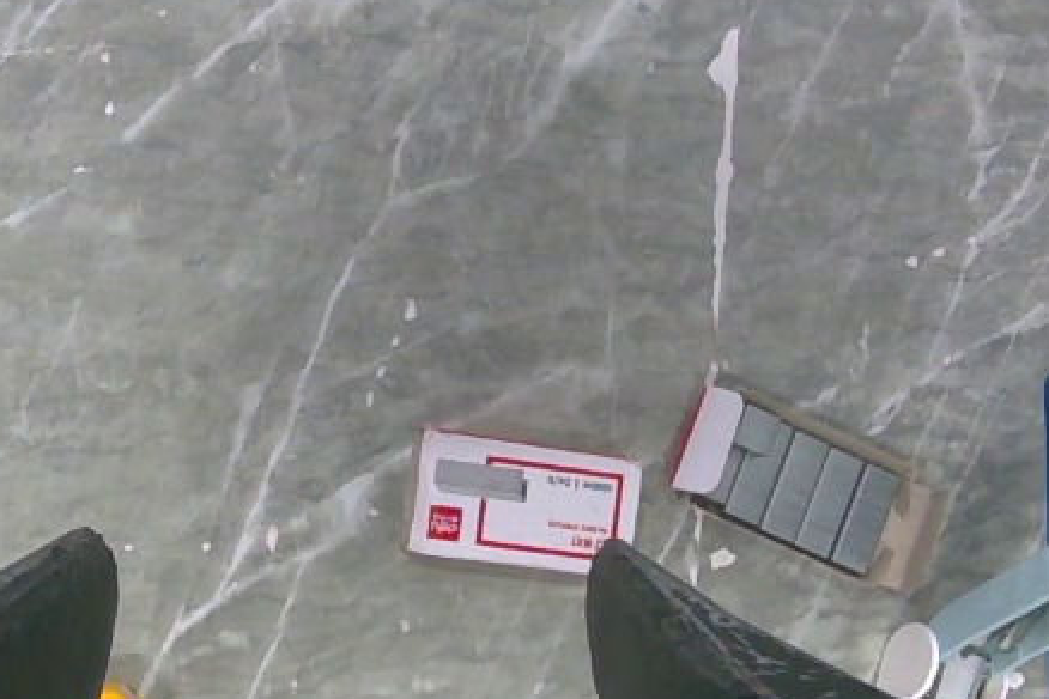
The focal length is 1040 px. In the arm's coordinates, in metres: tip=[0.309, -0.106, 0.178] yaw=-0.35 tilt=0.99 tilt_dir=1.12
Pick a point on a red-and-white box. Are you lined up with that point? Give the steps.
Red-and-white box: pixel (523, 503)
Where the gripper would land if lowered vertically: (288, 538)
Offset right in the picture ≈ 0.069 m
Offset up in the picture ≈ 0.011 m
Picture right, in the arm's axes = (cos(yaw), sin(yaw)) = (cos(-0.35), sin(-0.35)) = (0.939, -0.343)
Picture up, in the arm's axes = (-sin(yaw), cos(yaw)) = (0.343, 0.939)
Move = offset right · picture right + offset up · picture up = 0.069 · (0.939, -0.343) + 0.011 · (0.343, 0.939) = (0.069, -0.013) m
Goal = tip + move = (0.309, -0.106) + (0.069, -0.013) = (0.378, -0.119) m
Length of the move = √(0.069² + (-0.013)²) = 0.070 m
Lined up (within 0.02 m)? 0.070 ≥ 0.02, so no
